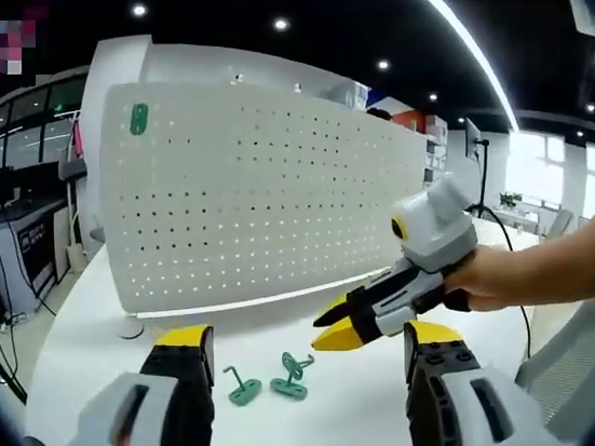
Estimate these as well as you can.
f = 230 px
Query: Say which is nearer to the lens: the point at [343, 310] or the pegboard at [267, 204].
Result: the point at [343, 310]
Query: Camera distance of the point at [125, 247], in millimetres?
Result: approximately 270 mm
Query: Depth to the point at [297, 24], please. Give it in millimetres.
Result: approximately 1979 mm
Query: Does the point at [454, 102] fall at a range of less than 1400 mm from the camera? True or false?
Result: false
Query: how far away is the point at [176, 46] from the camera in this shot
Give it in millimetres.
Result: approximately 1865 mm
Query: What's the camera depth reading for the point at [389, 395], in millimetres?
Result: approximately 202 mm
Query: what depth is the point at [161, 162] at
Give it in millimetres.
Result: approximately 271 mm
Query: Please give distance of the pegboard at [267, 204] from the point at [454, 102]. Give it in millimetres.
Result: approximately 5033 mm
